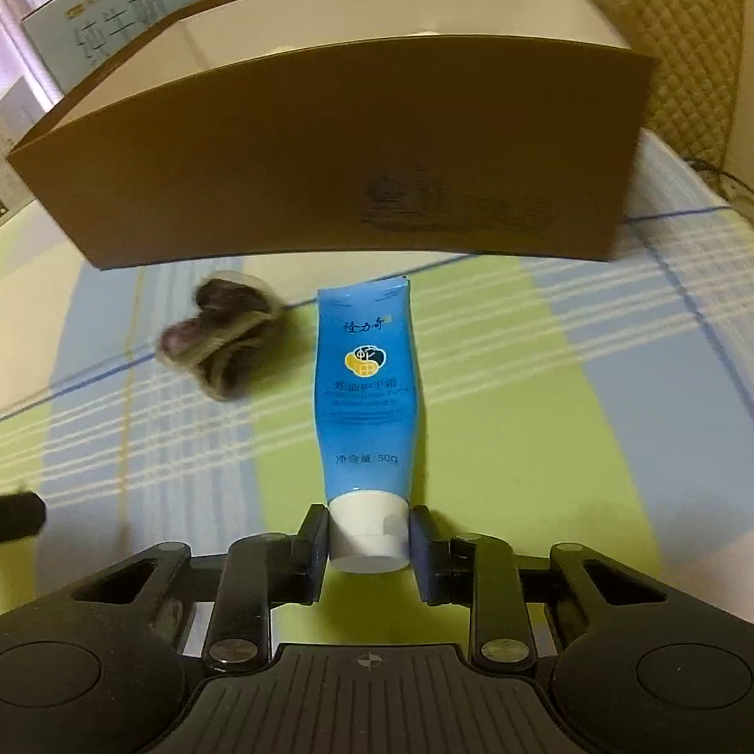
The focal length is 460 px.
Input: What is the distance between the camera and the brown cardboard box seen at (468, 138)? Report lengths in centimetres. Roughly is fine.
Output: 17 centimetres or so.
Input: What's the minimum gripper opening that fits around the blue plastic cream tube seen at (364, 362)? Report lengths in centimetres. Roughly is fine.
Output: Just about 4 centimetres.
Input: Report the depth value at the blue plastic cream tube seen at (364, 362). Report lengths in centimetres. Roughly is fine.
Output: Depth: 20 centimetres.
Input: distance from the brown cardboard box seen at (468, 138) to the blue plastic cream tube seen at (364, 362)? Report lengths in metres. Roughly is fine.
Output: roughly 0.11 metres
